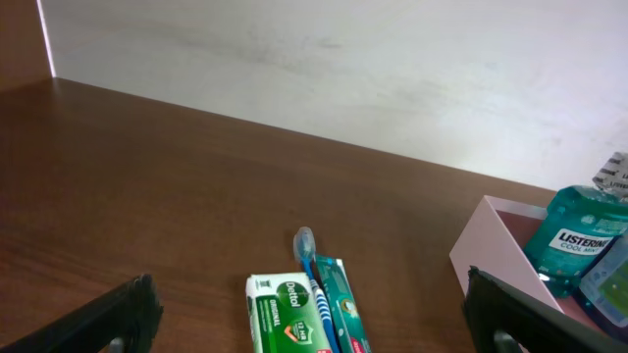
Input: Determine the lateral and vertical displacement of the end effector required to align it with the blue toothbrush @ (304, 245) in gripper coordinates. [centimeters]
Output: Left 1.0 cm / down 13.7 cm.
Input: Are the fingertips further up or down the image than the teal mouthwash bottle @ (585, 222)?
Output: Down.
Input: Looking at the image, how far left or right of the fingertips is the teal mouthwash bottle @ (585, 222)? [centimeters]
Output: Right 25.9 cm.
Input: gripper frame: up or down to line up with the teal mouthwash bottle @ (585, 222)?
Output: Down.
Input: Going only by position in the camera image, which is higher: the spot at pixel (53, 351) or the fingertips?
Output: The fingertips.
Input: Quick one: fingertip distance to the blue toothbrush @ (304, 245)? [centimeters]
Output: About 23.8 cm.
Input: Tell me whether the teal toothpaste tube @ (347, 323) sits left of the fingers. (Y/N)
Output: N.
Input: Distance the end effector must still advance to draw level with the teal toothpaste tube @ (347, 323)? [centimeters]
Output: About 11.3 cm.
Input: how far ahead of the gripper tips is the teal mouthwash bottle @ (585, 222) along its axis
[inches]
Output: About 7.2 in.
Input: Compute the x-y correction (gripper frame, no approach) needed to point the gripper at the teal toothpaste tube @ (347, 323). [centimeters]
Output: Right 2.8 cm / down 15.2 cm.
